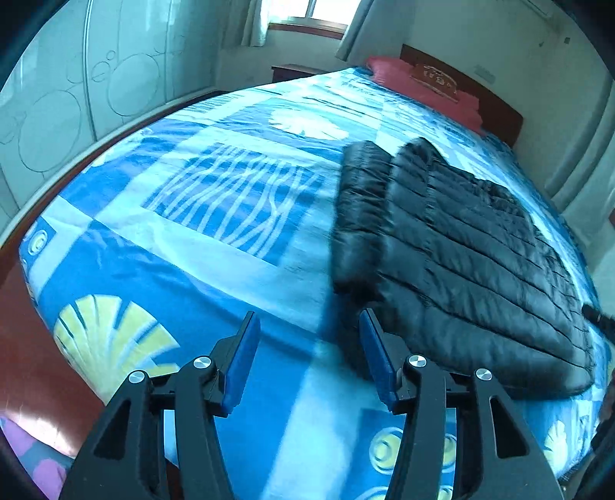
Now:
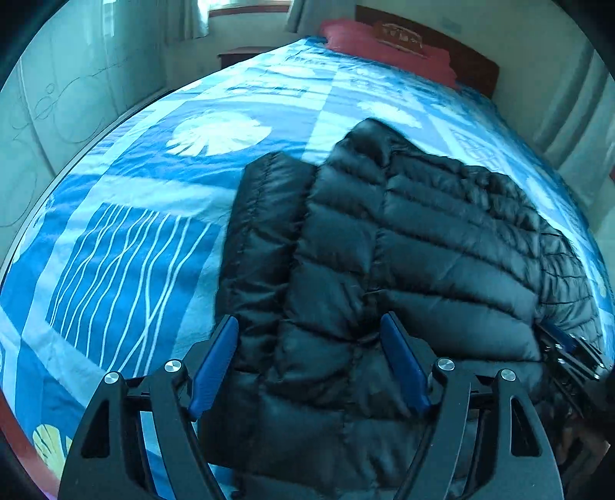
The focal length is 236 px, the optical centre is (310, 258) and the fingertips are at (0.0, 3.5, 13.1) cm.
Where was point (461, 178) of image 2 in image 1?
[472, 183]
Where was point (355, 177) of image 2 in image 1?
[413, 163]
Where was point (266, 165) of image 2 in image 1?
[363, 145]
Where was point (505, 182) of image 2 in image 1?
[503, 190]
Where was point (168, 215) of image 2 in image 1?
[284, 161]
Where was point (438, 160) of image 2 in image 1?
[459, 171]
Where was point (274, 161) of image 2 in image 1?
[367, 144]
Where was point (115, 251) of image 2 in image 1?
[237, 171]
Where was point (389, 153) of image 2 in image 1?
[431, 159]
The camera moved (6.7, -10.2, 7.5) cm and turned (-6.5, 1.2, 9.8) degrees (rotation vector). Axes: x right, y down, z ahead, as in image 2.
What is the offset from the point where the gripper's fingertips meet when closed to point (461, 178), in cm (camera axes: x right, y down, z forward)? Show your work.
Same point in image 1: (472, 183)
Lens distortion: too large to triangulate
Depth by eye ≈ 17.8 cm
Right of the camera ≈ 14.1 cm
Down from the camera ≈ -7.5 cm
Offset = (right, down, depth) - fingertips = (14.1, -7.5, 17.8) - (0.0, 3.5, 13.1) = (14.1, -11.0, 4.7) cm
Between the fingers? no
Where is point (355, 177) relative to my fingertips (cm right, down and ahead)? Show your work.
Same point in image 1: (413, 163)
Lens distortion: too large to triangulate
Depth by eye ≈ 15.4 cm
Right of the camera ≈ 3.2 cm
Down from the camera ≈ -5.6 cm
Offset = (right, down, depth) - fingertips = (3.2, -5.6, 15.4) - (0.0, 3.5, 13.1) = (3.2, -9.1, 2.3) cm
Between the fingers? no
